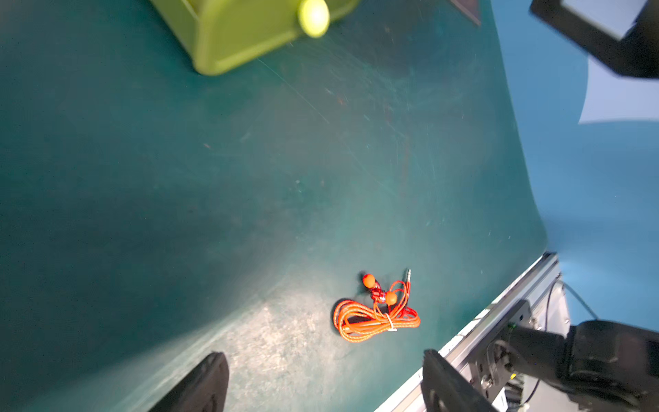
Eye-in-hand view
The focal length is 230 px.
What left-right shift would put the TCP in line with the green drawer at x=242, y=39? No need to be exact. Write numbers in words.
Left by fifty-five millimetres.

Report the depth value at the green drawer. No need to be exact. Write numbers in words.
One hundred fifty-one millimetres.

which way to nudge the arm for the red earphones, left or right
Right.

